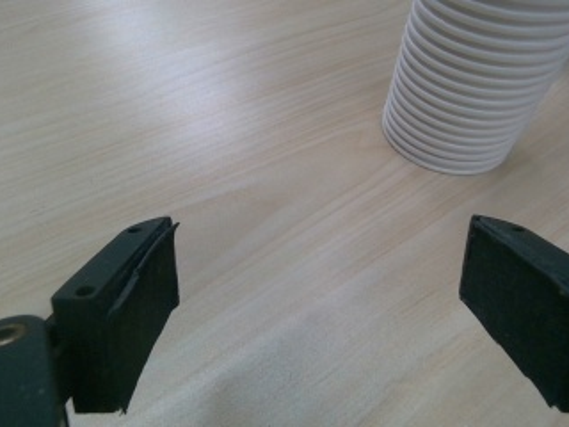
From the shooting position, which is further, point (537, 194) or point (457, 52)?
point (537, 194)

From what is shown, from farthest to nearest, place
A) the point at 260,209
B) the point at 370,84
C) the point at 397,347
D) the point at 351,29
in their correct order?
the point at 351,29 → the point at 370,84 → the point at 260,209 → the point at 397,347

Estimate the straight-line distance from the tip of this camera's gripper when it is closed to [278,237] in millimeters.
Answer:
66

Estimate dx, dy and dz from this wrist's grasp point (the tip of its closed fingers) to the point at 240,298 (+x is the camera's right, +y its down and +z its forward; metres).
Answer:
(-0.027, 0.027, 0.046)

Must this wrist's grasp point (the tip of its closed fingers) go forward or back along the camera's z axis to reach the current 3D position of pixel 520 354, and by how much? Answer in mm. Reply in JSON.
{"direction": "back", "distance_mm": 35}

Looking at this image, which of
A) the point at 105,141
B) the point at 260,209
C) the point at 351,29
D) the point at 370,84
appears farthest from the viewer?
the point at 351,29

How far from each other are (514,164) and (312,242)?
12.7 centimetres

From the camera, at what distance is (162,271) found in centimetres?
8.9

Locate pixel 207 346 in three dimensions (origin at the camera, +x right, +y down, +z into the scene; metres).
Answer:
(-0.030, 0.051, 0.147)

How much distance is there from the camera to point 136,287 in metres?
0.075

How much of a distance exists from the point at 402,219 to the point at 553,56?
0.301 ft

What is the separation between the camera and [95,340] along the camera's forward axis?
0.065 metres

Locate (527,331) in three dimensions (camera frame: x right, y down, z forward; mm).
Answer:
(48, 23, 76)

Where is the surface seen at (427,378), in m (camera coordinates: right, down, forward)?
(0.053, 0.061, 0.142)

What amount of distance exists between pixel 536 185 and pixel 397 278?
101 millimetres

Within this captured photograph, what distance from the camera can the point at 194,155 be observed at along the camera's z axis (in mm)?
211

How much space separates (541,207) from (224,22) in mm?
259

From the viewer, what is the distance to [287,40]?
0.292 metres

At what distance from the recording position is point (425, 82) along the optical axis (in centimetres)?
18.0

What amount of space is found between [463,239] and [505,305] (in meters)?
0.106

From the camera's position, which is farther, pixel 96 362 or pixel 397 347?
pixel 397 347

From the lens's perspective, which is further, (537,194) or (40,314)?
(537,194)

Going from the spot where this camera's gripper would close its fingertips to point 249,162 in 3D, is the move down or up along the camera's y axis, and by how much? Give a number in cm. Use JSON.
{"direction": "up", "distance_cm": 3.5}

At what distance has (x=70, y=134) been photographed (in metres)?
0.219

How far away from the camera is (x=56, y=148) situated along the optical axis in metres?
0.211

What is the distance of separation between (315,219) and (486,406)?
3.93 inches

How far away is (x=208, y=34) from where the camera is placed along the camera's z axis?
29.4 centimetres
